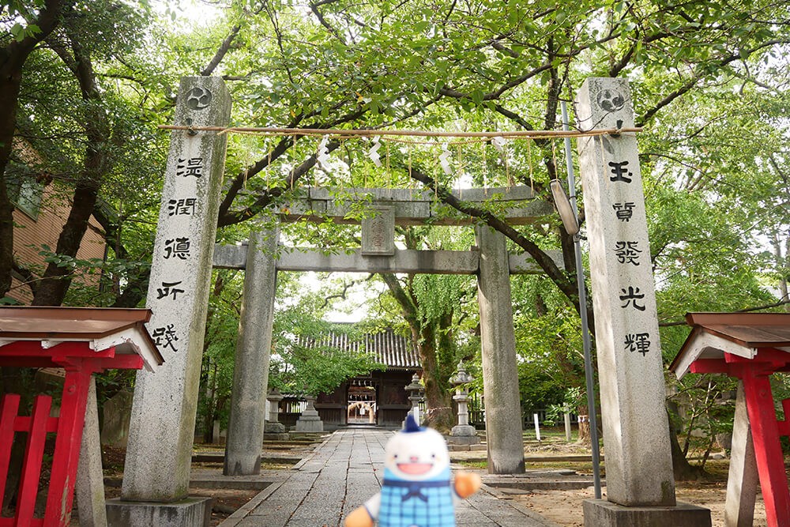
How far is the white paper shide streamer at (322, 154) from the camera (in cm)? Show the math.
Opposite edges: (325, 135), (322, 168)
True span ≈ 37.4 cm
Span in pixels = √((325 - 322)² + (168 - 135)²) = 33 px
Focal length ≈ 520 px
Distance = focal length × true span / span in pixels = 520 × 37.4 / 33 = 589.3 cm
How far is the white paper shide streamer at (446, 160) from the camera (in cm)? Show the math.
Opposite edges: (444, 142), (445, 174)
True span ≈ 34.8 cm
Span in pixels = √((445 - 444)² + (174 - 142)²) = 32 px
Distance = focal length × true span / span in pixels = 520 × 34.8 / 32 = 565.5 cm
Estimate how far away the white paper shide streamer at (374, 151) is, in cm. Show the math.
Opposite edges: (376, 136), (377, 167)
True span ≈ 34.2 cm
Span in pixels = √((377 - 376)² + (167 - 136)²) = 31 px
Distance = focal length × true span / span in pixels = 520 × 34.2 / 31 = 573.7 cm
